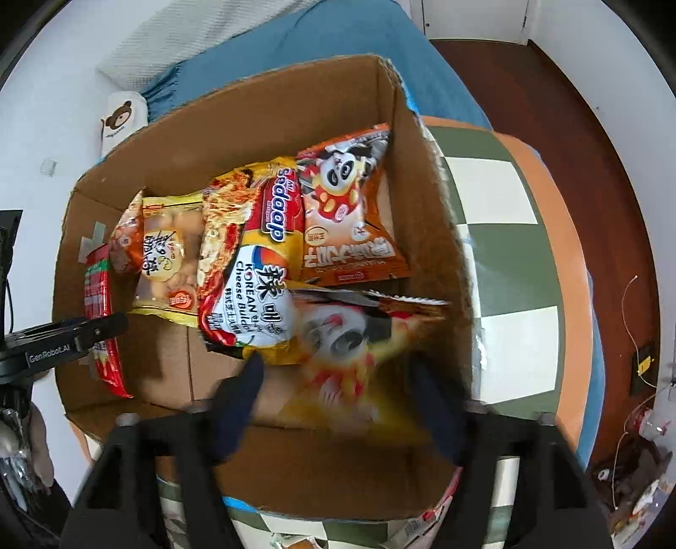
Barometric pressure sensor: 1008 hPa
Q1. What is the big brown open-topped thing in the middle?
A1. A cardboard box

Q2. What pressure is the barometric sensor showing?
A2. 1008 hPa

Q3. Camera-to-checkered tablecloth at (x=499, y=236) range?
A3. About 20.4 cm

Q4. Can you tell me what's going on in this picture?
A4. A dark two-fingered gripper is reaching over an open container that holds several colorful packaged foods.

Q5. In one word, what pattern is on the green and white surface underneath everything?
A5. Checkered

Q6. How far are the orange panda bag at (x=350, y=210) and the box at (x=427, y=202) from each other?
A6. About 6.6 cm

